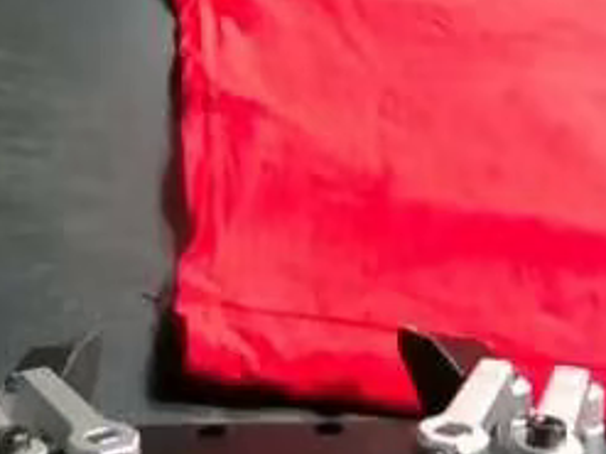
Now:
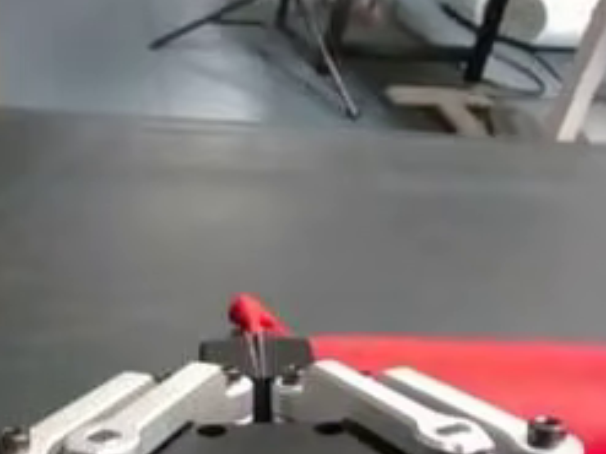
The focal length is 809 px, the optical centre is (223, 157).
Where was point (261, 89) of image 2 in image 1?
out of view
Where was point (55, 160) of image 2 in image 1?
out of view
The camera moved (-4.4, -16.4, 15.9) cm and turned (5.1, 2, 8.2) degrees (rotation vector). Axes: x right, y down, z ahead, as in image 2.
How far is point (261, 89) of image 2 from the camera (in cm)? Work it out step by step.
In image 1: out of view, so can't triangulate
Estimated depth ≈ 223.5 cm
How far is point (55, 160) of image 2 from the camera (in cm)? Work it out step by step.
In image 1: out of view, so can't triangulate
Estimated depth ≈ 40.7 cm
